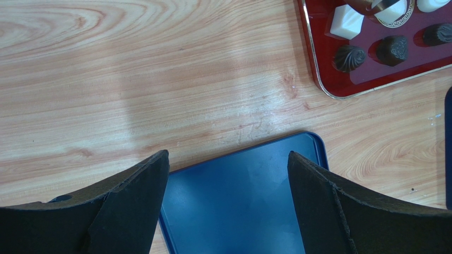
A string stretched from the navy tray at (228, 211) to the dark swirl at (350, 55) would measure 8 inches.
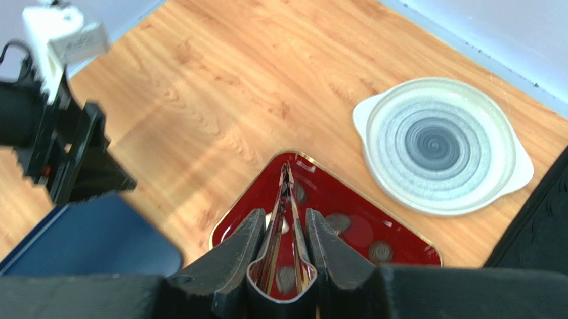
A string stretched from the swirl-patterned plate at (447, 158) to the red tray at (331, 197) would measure 6 inches.
